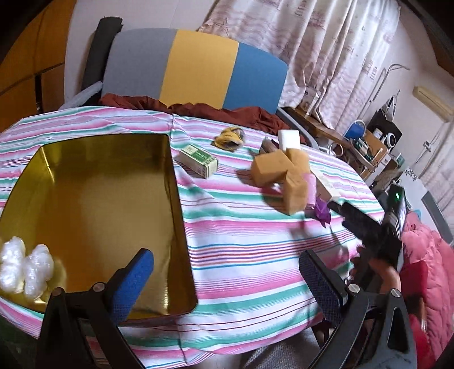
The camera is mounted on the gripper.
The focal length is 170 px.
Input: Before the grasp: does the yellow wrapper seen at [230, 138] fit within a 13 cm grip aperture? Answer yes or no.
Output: Yes
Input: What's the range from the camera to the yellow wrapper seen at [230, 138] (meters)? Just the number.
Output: 0.377
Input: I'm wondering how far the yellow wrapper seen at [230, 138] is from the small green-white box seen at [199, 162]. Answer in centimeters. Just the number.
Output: 12.7
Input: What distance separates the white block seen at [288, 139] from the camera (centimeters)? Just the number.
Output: 36.9
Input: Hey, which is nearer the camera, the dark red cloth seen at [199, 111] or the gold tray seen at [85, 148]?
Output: gold tray
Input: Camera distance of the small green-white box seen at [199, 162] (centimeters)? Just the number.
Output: 29.0
